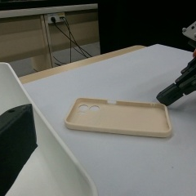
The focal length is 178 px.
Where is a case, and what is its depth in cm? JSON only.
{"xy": [118, 117], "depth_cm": 30.8}
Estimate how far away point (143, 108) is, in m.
0.333
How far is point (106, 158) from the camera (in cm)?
23.1
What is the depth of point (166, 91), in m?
0.314
